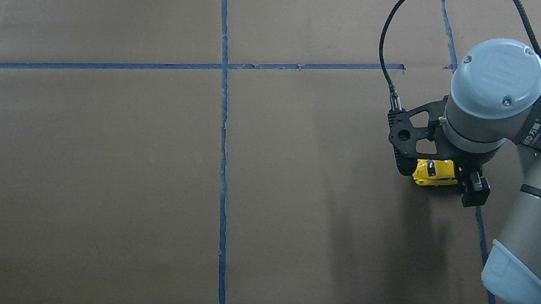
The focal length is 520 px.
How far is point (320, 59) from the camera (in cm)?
89.9
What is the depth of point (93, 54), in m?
0.902
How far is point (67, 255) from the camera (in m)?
0.787
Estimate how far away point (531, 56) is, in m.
0.483
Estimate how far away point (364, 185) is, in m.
0.823
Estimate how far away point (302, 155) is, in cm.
84.3
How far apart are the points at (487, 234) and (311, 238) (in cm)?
27.1
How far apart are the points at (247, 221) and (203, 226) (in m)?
0.068
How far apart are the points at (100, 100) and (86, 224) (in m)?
0.208
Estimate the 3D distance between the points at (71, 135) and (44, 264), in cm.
20.5
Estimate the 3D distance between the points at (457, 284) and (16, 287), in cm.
65.0
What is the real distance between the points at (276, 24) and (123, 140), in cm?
33.8
